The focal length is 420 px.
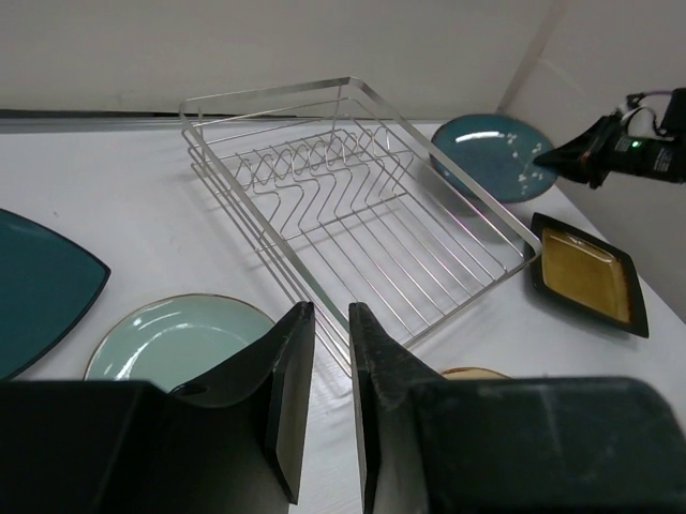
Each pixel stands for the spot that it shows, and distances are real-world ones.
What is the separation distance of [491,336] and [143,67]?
613 millimetres

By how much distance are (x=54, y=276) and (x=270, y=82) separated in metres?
0.45

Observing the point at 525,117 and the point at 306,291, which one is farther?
the point at 525,117

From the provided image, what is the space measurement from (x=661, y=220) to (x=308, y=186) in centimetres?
63.5

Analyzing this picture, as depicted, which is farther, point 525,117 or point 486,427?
point 525,117

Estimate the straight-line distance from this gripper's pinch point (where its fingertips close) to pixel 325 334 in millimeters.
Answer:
348

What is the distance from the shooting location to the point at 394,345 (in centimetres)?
10.1

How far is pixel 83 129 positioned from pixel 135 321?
333mm

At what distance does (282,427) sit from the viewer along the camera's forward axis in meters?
0.09

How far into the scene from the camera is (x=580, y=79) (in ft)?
2.71

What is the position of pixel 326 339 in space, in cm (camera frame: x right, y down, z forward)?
(-2.3, 8.9, 48.7)

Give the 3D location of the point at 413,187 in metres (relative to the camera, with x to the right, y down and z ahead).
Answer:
(0.115, -0.128, 0.716)

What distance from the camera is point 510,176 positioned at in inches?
27.63

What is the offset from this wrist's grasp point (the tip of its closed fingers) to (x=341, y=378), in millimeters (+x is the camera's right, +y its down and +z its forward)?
(1, 111, 313)

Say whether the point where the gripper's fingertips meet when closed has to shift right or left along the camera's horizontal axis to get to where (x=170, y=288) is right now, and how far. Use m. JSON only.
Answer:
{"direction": "left", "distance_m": 0.191}

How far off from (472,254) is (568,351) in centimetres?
19.3

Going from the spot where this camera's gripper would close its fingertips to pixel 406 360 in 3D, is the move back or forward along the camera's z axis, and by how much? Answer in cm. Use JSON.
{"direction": "back", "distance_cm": 5.8}

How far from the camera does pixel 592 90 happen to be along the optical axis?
0.81 metres

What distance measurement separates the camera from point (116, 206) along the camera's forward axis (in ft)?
1.70

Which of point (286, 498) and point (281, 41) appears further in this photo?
point (281, 41)

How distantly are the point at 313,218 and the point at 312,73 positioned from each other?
0.28m

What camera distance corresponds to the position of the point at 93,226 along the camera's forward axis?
1.610 feet

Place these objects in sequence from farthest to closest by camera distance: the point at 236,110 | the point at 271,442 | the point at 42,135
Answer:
the point at 236,110 > the point at 42,135 > the point at 271,442

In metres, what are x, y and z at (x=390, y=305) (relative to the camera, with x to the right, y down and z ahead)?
(0.058, 0.055, 0.542)

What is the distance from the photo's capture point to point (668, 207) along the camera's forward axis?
733 mm

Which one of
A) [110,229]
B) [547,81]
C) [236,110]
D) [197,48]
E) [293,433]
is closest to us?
[293,433]

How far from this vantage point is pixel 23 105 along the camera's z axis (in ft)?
1.85
